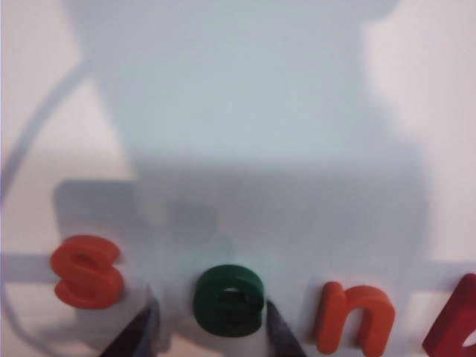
<question>Operator question: is the red letter at (91, 284) to the gripper's left in this view?</question>
<answer>yes</answer>
<question>What's the along-axis gap between the gripper tips and the red letter at (91, 284)?</question>
<answer>0.3 inches</answer>
